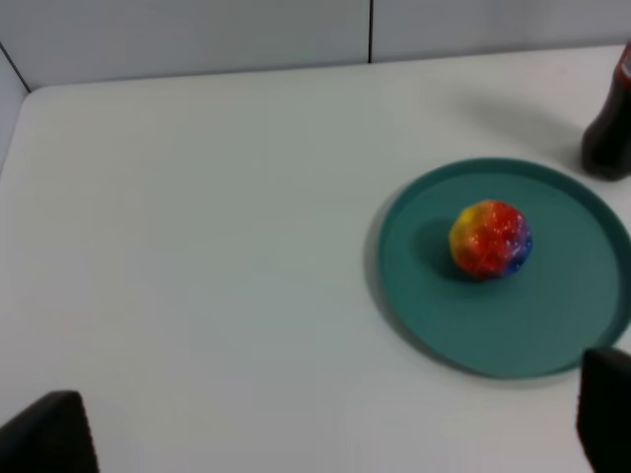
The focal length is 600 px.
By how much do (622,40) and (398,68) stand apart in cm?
27.3

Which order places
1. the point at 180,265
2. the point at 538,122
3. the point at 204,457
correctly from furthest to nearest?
the point at 538,122 → the point at 180,265 → the point at 204,457

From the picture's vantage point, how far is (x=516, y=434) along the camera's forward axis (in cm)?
47.5

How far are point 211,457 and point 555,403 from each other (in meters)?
0.278

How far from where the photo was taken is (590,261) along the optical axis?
0.555 meters

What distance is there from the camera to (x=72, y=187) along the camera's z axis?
63.9 centimetres

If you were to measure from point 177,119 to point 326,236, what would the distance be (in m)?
0.237

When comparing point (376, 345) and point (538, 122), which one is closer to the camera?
point (376, 345)

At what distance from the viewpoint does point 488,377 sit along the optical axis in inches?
19.73

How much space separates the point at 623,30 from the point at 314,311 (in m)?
0.512

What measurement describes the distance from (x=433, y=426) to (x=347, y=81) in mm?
408

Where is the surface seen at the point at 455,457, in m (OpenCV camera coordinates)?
(0.109, 0.174, 0.467)

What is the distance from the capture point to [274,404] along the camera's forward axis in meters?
0.497

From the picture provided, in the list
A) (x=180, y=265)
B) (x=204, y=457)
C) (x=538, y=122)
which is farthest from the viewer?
(x=538, y=122)

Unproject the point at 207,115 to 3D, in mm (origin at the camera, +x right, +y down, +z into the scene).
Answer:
(-123, -134, 690)

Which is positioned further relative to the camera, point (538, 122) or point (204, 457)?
point (538, 122)

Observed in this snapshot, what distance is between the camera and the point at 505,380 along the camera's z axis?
49.9 cm

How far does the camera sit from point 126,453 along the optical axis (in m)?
0.481

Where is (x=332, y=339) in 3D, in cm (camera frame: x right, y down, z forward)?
(1.6, 9.4, 52.7)

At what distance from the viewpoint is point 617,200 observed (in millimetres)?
597

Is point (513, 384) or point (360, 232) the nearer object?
point (513, 384)

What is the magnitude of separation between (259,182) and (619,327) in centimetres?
36.3

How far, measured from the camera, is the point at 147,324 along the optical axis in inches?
21.42
